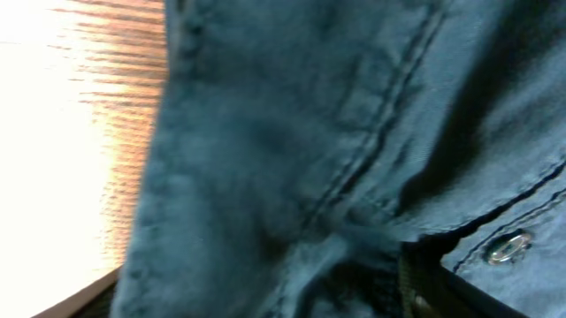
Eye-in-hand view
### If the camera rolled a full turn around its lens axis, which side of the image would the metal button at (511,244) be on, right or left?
right

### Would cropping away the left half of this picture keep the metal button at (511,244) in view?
yes

